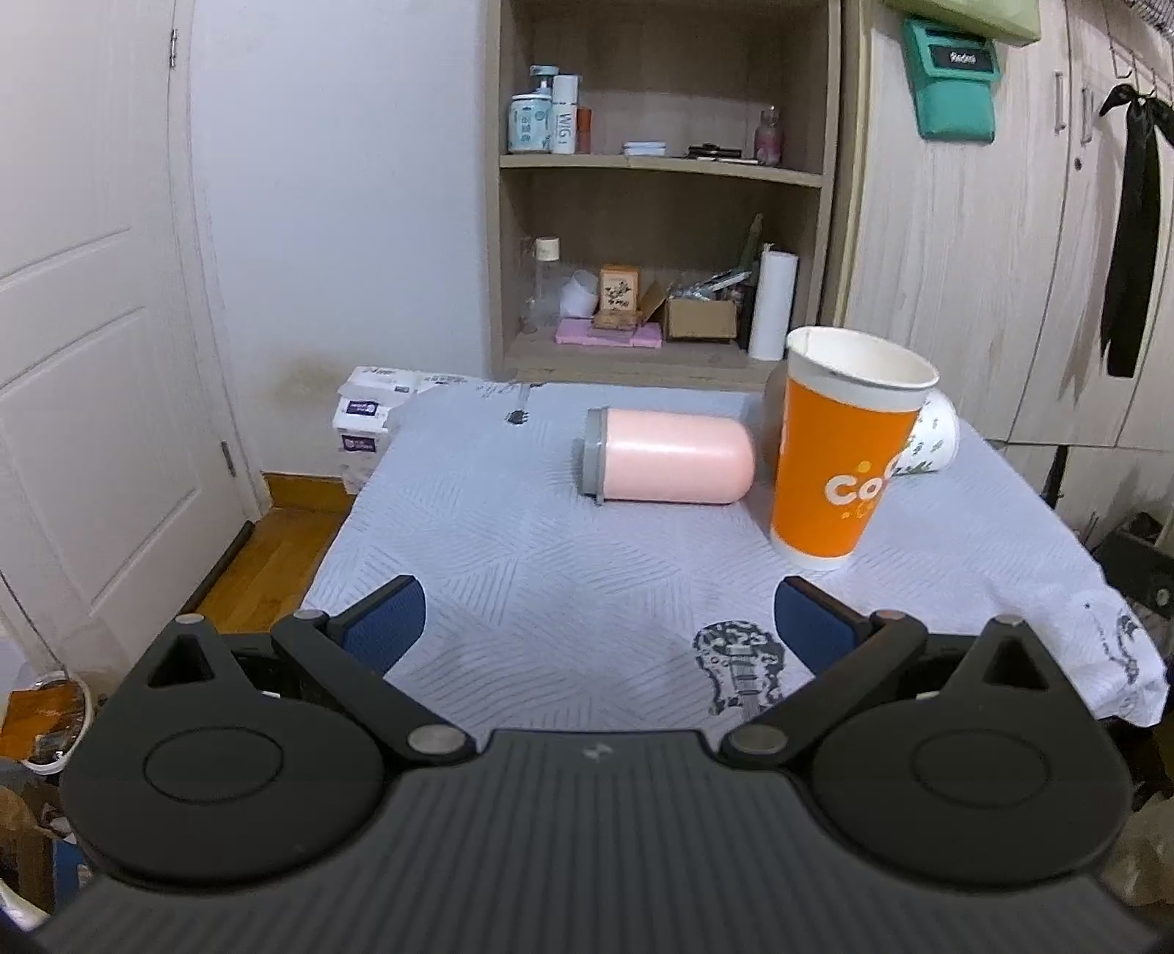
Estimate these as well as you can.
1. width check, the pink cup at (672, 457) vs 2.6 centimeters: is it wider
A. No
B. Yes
B. Yes
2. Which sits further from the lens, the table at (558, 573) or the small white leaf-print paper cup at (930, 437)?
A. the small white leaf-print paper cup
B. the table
A. the small white leaf-print paper cup
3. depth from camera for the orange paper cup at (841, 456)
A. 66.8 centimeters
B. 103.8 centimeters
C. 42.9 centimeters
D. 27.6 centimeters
D. 27.6 centimeters
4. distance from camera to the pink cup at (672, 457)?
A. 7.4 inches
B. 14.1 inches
B. 14.1 inches
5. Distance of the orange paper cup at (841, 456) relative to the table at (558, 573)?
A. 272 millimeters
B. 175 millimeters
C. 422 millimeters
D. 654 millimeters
B. 175 millimeters
